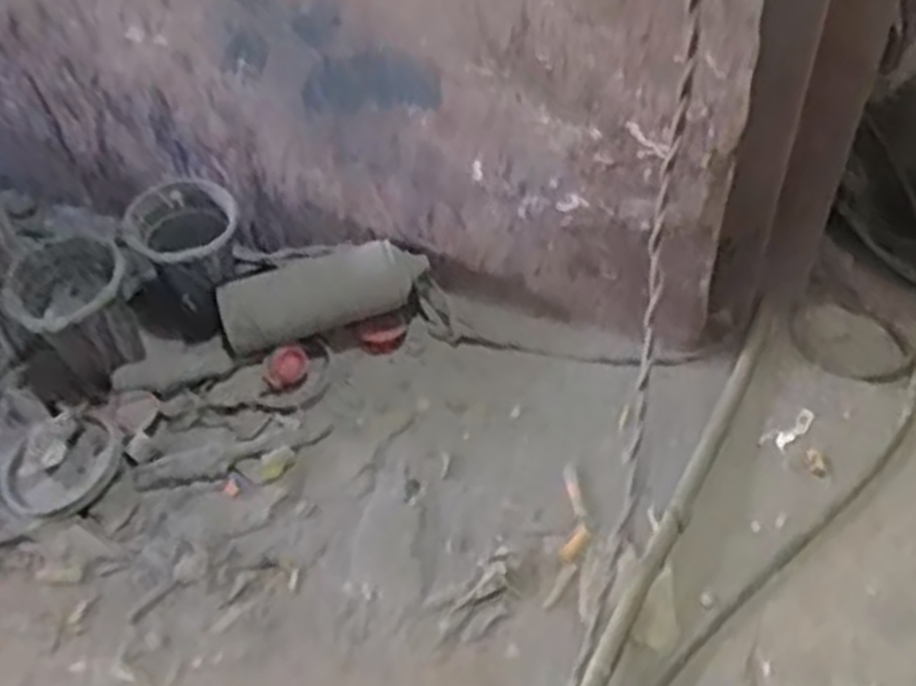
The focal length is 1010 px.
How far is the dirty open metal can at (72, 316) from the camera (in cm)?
86.1
